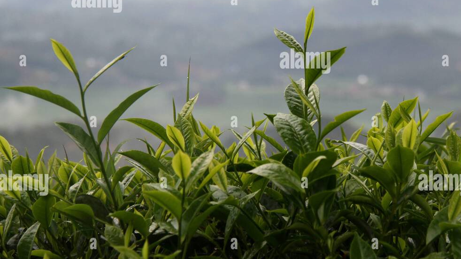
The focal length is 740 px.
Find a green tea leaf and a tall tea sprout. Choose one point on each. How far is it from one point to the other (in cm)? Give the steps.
Green tea leaf: pixel (48, 97), depth ≈ 67.3 cm
Tall tea sprout: pixel (77, 131), depth ≈ 70.0 cm
Difference across the image ≈ 3.7 cm
Depth difference = 70.0 - 67.3 = 2.7 cm
Straight-line distance = √(difference across the image² + depth difference²) = √(3.7² + 2.7²) = 4.6 cm
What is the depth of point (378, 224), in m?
0.694
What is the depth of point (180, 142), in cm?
72.1
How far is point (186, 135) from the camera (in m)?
0.742
